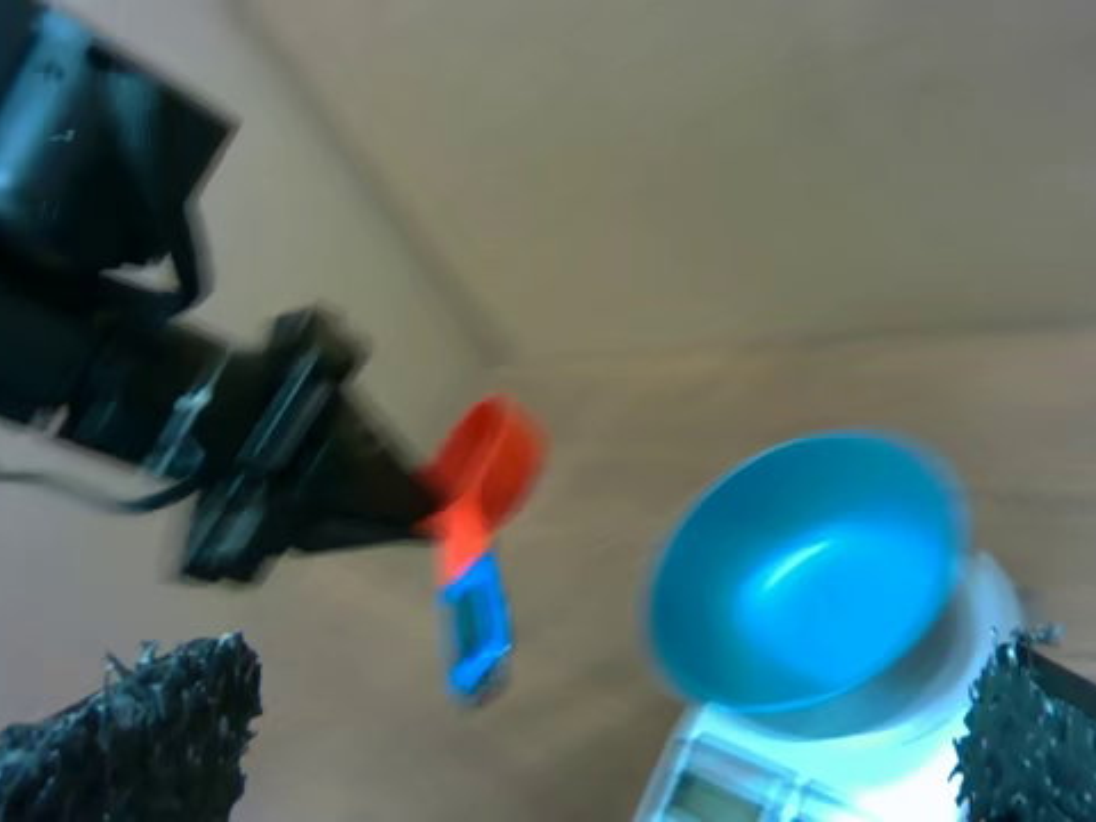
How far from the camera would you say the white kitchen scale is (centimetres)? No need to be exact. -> Looks like 35 centimeters.
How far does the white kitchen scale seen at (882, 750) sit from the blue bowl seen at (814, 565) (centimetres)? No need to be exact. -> Roughly 11 centimeters.
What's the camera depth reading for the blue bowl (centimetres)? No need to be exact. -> That's 44 centimeters.
